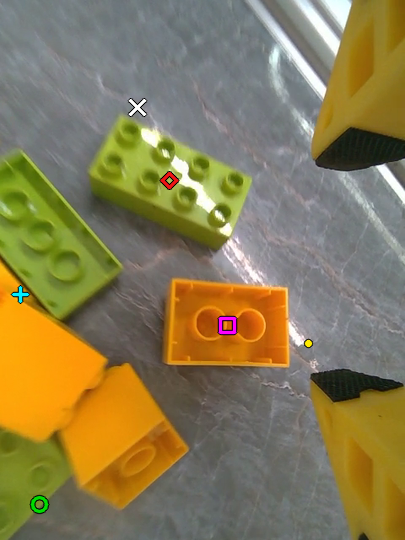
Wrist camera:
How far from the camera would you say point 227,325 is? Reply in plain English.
The camera sees point 227,325 at a depth of 12.9 centimetres.
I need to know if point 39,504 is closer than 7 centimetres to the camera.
No.
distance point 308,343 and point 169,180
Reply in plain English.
Measured point to point, point 308,343 and point 169,180 are 9.9 centimetres apart.
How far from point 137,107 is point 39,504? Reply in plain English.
The straight-line distance between point 39,504 and point 137,107 is 17.2 centimetres.
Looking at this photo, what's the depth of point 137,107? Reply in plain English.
Seen from the camera, point 137,107 lies at a depth of 16.5 centimetres.
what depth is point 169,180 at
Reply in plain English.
From the lens, point 169,180 is about 13.9 centimetres away.
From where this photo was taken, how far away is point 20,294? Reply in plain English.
From where the picture was taken, point 20,294 is about 11.8 centimetres away.
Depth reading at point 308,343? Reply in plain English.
Measured from the camera, point 308,343 is 15.8 centimetres away.
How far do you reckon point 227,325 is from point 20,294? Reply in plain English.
Point 227,325 and point 20,294 sit about 7.7 centimetres from each other.
